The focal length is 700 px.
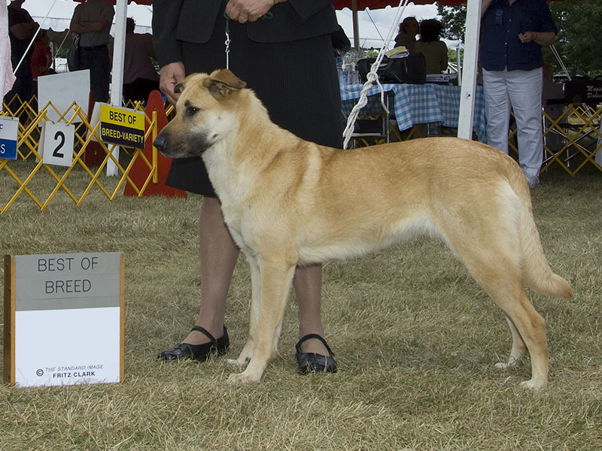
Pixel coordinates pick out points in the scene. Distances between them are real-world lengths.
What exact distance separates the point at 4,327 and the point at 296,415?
3.90 ft

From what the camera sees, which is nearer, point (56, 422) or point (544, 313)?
point (56, 422)

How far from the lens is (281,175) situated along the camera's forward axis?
2.93 meters

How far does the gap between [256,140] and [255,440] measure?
4.08 feet

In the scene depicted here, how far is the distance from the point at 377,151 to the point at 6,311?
5.32 feet

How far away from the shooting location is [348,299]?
13.9 ft

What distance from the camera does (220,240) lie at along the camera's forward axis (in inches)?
131

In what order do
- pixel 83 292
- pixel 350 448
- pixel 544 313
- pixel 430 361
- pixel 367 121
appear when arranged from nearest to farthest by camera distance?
1. pixel 350 448
2. pixel 83 292
3. pixel 430 361
4. pixel 544 313
5. pixel 367 121

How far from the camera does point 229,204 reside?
2.96 m

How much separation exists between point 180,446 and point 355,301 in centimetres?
206

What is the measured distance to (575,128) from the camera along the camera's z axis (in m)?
10.8

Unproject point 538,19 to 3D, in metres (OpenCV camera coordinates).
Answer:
(2.65, -2.29, 7.83)

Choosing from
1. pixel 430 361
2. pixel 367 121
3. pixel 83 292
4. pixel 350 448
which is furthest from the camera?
pixel 367 121

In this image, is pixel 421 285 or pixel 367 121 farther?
pixel 367 121

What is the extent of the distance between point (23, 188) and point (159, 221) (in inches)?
69.5

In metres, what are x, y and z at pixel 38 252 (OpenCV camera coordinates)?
(-1.93, 0.20, 5.16)

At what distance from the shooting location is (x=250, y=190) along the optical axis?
2910mm

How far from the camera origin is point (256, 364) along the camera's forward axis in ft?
9.65

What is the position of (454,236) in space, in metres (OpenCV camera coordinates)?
(0.61, 0.04, 2.80)

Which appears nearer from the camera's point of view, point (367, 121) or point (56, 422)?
point (56, 422)

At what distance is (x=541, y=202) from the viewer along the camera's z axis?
744 cm

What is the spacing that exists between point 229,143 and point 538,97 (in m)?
5.98

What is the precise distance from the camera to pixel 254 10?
289 cm
